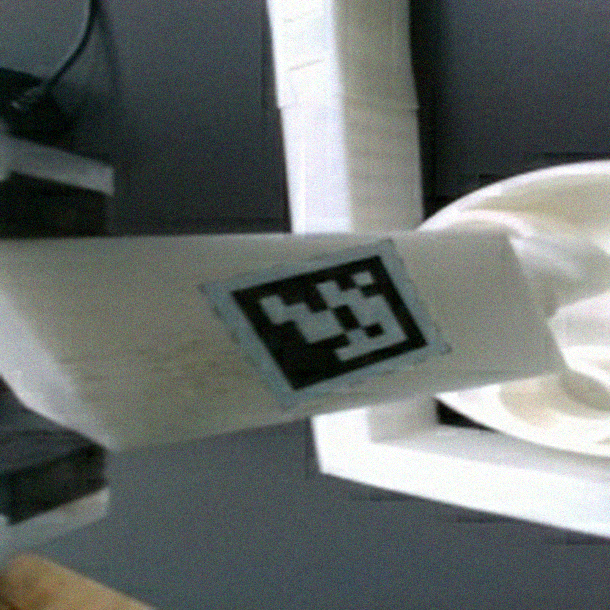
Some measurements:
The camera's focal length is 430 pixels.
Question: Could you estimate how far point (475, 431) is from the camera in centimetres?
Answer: 20.5 centimeters

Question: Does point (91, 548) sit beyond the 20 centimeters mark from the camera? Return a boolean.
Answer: True

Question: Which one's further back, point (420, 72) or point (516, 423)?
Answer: Point (420, 72)

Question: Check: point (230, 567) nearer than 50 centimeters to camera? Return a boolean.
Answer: True

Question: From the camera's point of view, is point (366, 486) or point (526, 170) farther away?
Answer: Point (366, 486)

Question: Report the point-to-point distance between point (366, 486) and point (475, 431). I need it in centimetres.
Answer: 5.5 centimeters

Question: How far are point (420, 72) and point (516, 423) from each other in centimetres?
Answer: 15.7 centimeters

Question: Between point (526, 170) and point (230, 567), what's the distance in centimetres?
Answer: 26.4 centimeters

